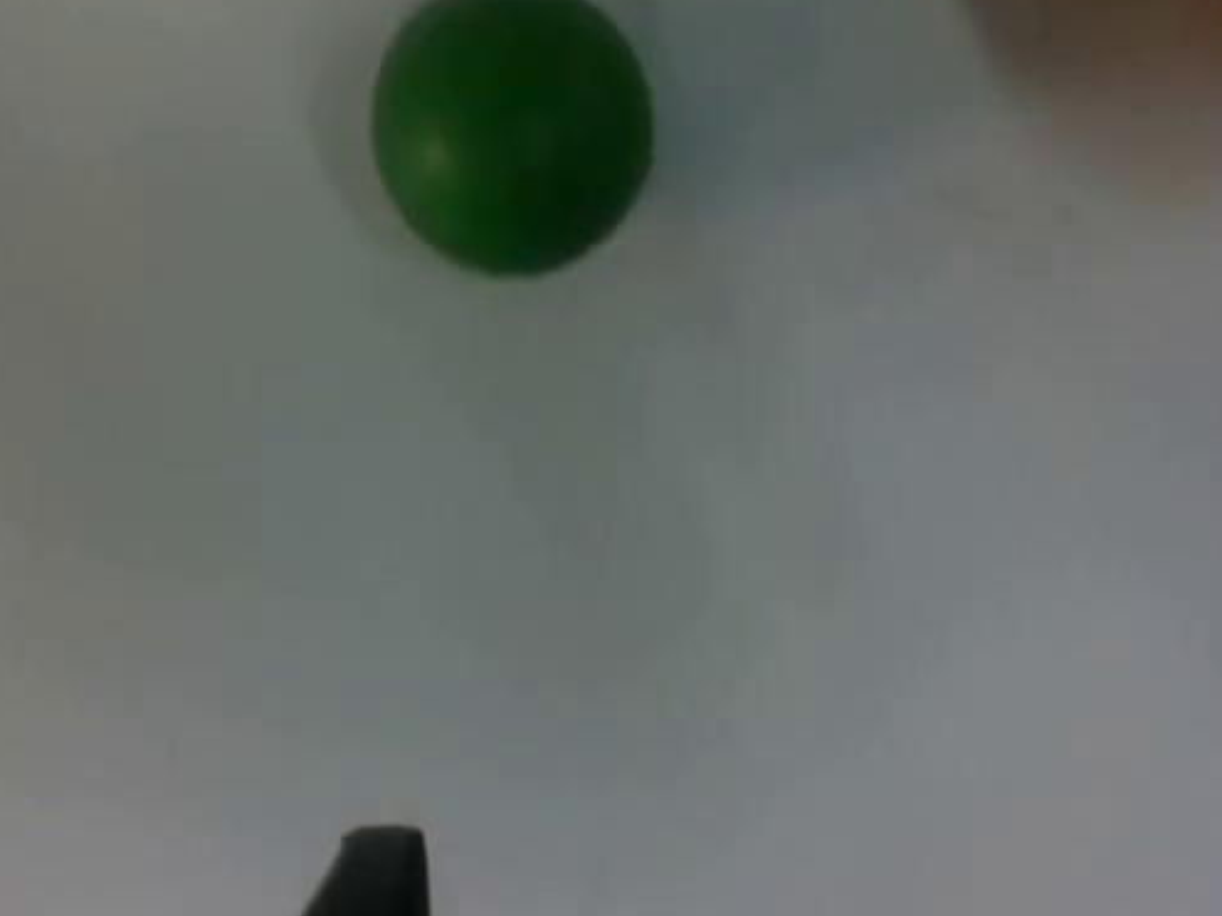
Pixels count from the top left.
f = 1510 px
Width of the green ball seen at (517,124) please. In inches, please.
Approximately 1.7 inches.
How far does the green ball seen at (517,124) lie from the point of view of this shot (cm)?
Approximately 21.3 centimeters.
